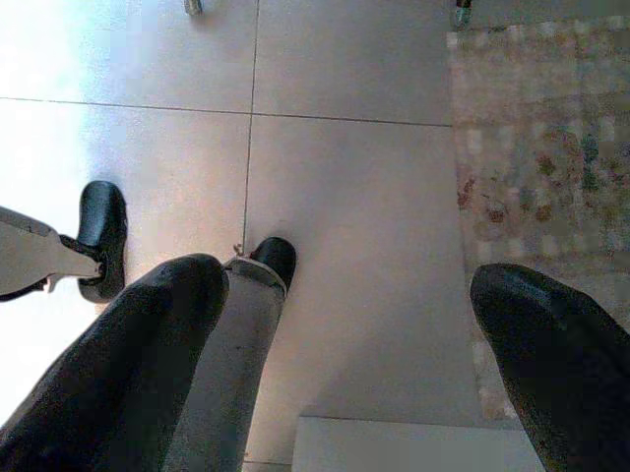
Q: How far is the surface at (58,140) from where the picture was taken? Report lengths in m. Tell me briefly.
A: 0.637 metres or so.
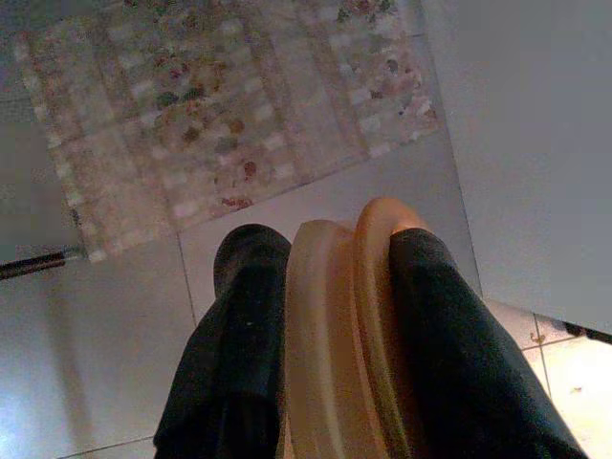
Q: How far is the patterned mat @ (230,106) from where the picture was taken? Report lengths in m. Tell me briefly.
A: 0.657 metres or so.
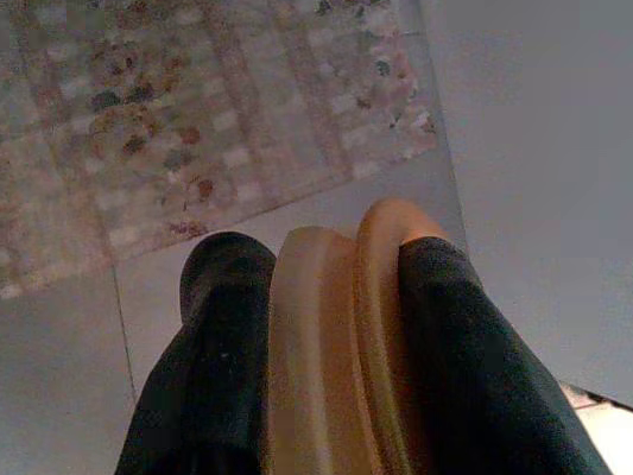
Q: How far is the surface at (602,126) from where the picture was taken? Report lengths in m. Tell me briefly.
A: 0.403 metres or so.
